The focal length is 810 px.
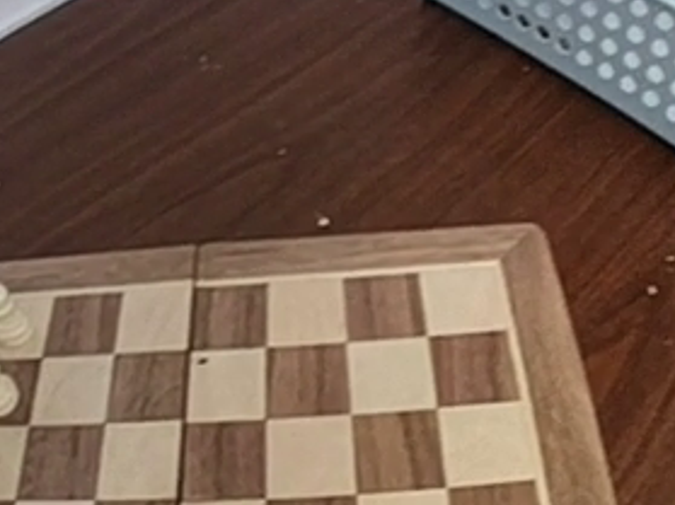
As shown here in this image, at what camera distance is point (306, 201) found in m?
0.384

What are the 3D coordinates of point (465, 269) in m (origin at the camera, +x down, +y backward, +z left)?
(0.007, -0.319, -0.050)

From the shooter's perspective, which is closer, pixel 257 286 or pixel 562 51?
pixel 257 286

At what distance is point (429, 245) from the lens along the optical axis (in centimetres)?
32.7

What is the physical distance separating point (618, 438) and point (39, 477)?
212 millimetres

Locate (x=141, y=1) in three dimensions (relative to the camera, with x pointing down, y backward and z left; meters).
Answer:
(-0.171, -0.522, 0.131)

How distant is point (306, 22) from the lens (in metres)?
0.487

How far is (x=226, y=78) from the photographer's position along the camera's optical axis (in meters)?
0.454

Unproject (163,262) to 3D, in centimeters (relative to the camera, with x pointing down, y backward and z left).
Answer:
(0.4, -32.8, 7.1)

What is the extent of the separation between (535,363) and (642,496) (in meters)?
0.064

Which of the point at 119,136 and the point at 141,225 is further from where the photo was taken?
the point at 119,136

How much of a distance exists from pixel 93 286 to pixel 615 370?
214 millimetres

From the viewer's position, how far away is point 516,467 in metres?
0.262

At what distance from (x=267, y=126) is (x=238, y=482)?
214mm

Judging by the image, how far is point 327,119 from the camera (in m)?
0.423

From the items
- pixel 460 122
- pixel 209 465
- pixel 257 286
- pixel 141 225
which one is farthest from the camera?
pixel 460 122

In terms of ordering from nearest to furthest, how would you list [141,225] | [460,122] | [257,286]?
[257,286], [141,225], [460,122]

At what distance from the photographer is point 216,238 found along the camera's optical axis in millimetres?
371

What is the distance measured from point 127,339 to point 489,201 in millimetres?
178

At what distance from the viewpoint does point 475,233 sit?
1.087 ft

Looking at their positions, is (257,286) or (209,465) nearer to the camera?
(209,465)

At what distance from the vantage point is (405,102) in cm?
42.8

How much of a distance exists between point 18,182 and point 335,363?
0.712 ft
